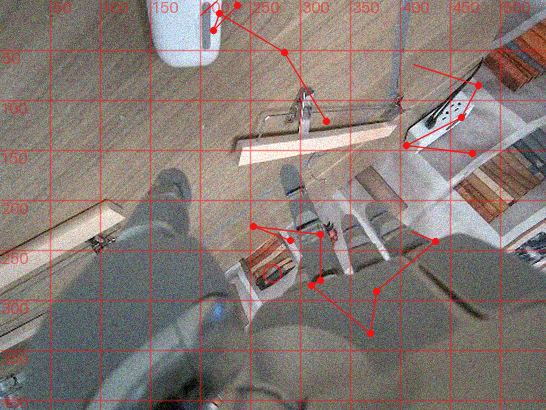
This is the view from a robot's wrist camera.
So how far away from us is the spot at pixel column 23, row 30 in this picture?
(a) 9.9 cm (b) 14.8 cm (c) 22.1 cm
b
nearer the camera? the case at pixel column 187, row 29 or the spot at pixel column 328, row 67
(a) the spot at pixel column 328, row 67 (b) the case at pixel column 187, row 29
b
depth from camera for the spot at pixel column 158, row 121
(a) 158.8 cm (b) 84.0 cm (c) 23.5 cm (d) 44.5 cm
c
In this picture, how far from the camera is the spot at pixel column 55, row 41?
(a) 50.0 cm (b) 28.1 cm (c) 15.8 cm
c
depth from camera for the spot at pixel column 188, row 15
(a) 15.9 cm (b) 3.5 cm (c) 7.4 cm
a
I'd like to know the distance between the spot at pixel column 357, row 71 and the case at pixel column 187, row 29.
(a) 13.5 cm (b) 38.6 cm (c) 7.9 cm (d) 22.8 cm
d
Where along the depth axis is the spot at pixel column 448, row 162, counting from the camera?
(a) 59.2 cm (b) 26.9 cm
a
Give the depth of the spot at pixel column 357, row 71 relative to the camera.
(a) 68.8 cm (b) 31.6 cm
b
